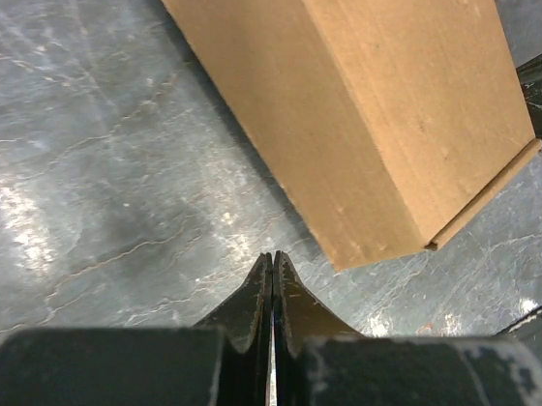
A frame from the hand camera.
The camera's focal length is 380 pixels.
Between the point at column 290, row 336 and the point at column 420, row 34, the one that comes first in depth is the point at column 290, row 336.
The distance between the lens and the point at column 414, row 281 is 0.248 m.
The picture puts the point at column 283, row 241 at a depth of 0.204 m.
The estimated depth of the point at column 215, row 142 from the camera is 0.182 m.
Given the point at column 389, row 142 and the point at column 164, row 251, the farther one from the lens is the point at column 164, row 251.
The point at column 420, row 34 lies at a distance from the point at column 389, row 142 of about 0.048 m.
